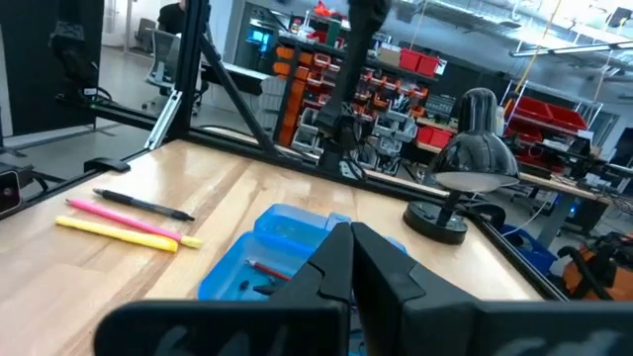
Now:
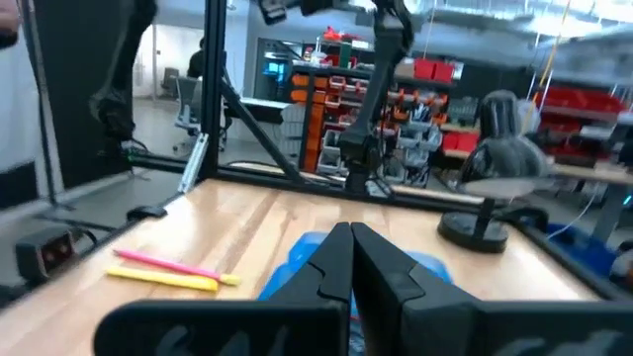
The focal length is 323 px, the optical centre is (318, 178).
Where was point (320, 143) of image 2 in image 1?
[297, 120]
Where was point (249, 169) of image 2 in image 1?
[222, 135]
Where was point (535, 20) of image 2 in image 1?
[520, 28]
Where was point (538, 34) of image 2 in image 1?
[520, 41]
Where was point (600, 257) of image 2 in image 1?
[542, 259]
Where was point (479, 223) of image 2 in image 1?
[442, 215]
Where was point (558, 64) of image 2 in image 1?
[533, 75]
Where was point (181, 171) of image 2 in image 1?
[149, 128]
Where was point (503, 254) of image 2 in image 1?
[461, 246]
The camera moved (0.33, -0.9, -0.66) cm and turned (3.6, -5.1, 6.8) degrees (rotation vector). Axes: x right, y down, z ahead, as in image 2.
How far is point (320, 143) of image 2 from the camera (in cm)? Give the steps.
Match in image 1: (297, 120)
Lens distortion: small
Without the rotation = (297, 120) rotated by (-3.6, 5.1, -6.8) degrees = (320, 142)
Shift in y = 142 − 143 = -1 px, too small to triangulate
Depth ≈ 246.4 cm
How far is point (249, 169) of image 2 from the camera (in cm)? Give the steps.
Match in image 1: (222, 135)
Lens distortion: small
Without the rotation = (222, 135) rotated by (-3.6, 5.1, -6.8) degrees = (250, 166)
Shift in y = 166 − 169 = -3 px, too small to triangulate
Depth ≈ 80.0 cm
